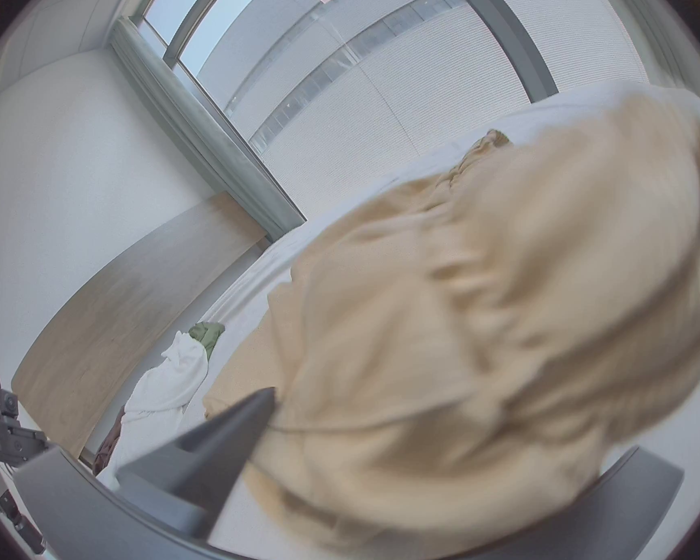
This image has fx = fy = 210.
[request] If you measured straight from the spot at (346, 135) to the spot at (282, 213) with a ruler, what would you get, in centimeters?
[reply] 54.6
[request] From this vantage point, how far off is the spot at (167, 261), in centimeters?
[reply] 77.0
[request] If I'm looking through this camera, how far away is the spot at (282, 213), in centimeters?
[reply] 113.9
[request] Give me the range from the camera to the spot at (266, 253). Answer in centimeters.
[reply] 109.2
